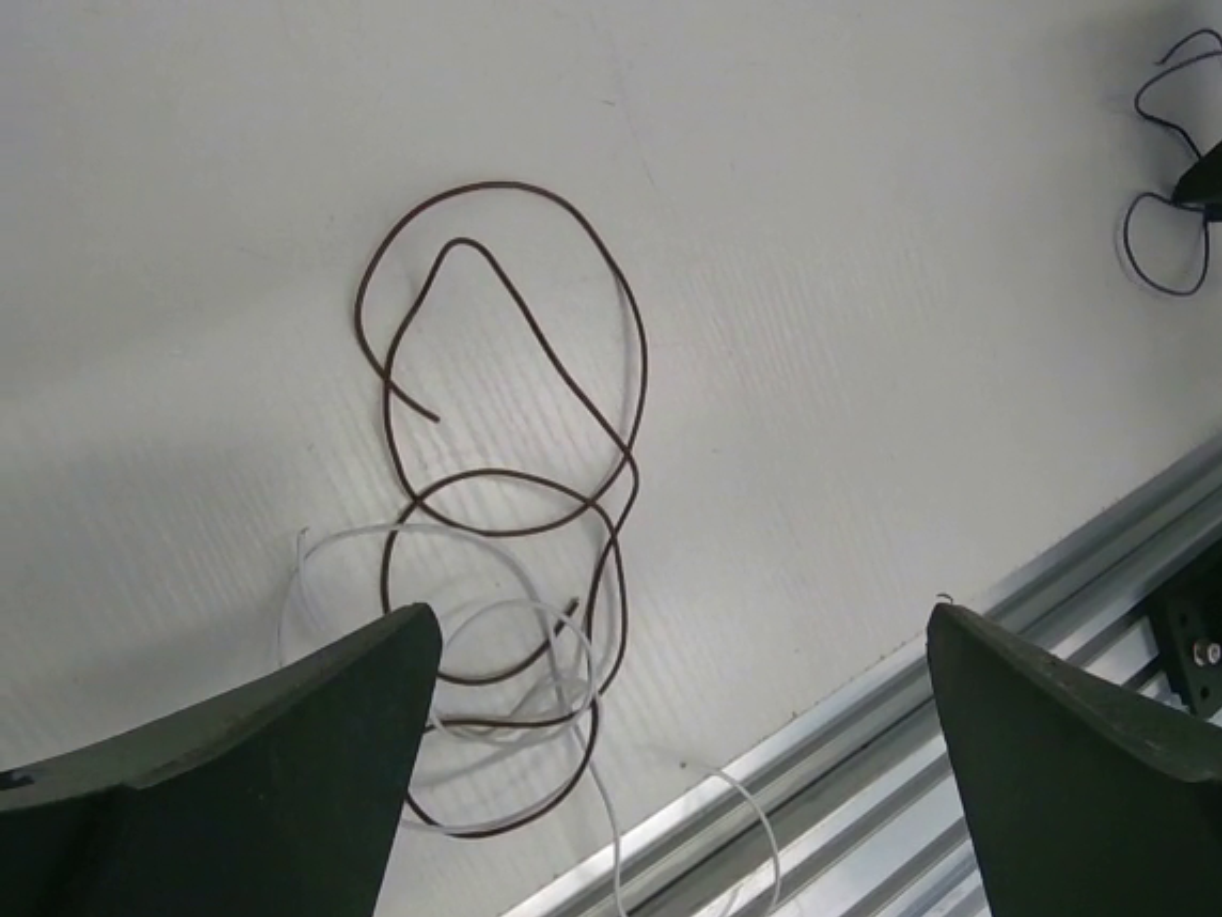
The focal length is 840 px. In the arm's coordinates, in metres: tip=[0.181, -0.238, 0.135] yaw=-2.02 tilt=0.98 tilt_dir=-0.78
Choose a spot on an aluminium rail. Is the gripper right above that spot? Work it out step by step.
Aluminium rail: at (896, 747)
Spot straight below the gripper: (483, 596)
Gap right in the image ≈ 0.170 m
Gap up in the image ≈ -0.066 m
Image right, in the arm's axes = (cos(yaw), sin(yaw)) = (cos(-2.02), sin(-2.02)) = (-0.434, -0.901)
Image up, in the arm's axes = (-sin(yaw), cos(yaw)) = (0.901, -0.434)
Move = gap right · image right + gap up · image up = 0.170 · (-0.434, -0.901) + (-0.066) · (0.901, -0.434) = (-0.133, -0.125) m
New position = tip + move = (0.181, -0.238) + (-0.133, -0.125) = (0.048, -0.363) m
Distance to move = √((-0.133)² + (-0.125)²) = 0.183 m
Lined up (within 0.02 m)? 0.183 ≥ 0.02, so no
